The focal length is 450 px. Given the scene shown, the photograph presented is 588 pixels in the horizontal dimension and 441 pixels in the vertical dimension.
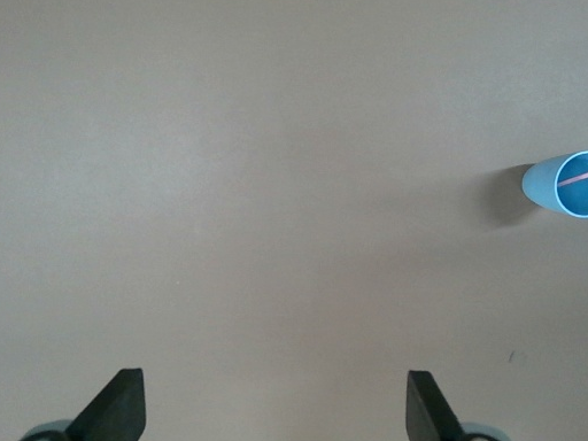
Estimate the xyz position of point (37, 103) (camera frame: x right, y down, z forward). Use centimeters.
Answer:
(-35.0, -15.9, 61.3)

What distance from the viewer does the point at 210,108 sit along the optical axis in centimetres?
61.1

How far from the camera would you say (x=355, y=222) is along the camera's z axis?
62.3 cm

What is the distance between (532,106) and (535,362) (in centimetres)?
36.9

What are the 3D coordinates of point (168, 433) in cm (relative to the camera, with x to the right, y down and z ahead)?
(-18.7, 31.7, 65.7)

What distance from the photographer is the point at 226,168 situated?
2.028 feet

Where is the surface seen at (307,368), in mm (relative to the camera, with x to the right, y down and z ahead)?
(19, 215, 644)

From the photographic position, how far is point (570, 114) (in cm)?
60.5

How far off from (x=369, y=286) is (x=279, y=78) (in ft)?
1.030

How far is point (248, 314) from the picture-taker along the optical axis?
638 mm

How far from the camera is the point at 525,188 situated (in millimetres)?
604

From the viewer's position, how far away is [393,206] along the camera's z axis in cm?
62.0

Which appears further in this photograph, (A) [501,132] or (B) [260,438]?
(B) [260,438]

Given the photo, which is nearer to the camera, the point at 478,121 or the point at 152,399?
the point at 478,121

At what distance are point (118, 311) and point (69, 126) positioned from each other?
26.7 cm

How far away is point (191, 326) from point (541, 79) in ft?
1.961

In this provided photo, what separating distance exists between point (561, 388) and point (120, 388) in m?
0.707

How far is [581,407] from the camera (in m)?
0.645

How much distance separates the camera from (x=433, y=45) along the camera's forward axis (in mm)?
599

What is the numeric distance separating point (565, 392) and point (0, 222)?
0.855 m
